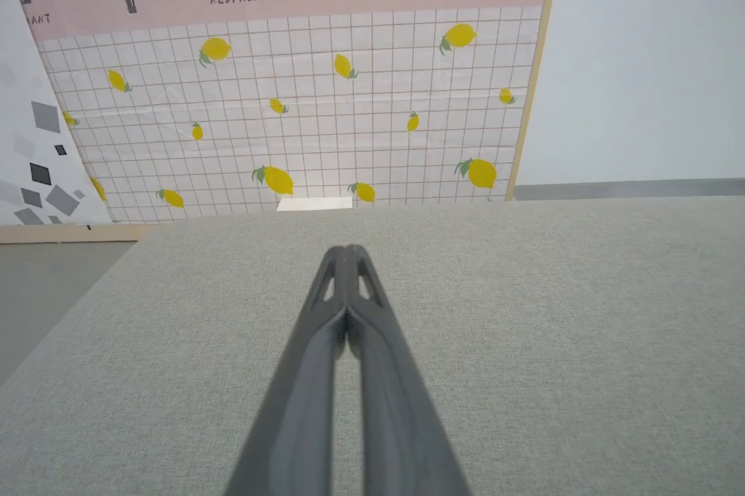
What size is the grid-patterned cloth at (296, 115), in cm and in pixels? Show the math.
True span ≈ 123.5 cm
Endpoints: (72, 129), (524, 101)
Span in the image = √((524 − 72)² + (129 − 101)²) = 453 px
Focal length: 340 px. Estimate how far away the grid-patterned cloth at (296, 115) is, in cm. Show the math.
Distance = focal length × true span / span in the image = 340 × 123.5 / 453 = 92.7 cm
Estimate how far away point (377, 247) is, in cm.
39.2
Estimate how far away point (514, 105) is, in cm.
86.8
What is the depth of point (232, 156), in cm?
96.9
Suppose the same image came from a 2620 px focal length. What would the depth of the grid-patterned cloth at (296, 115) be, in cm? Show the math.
Distance = focal length × true span / span in the image = 2620 × 123.5 / 453 = 714.3 cm
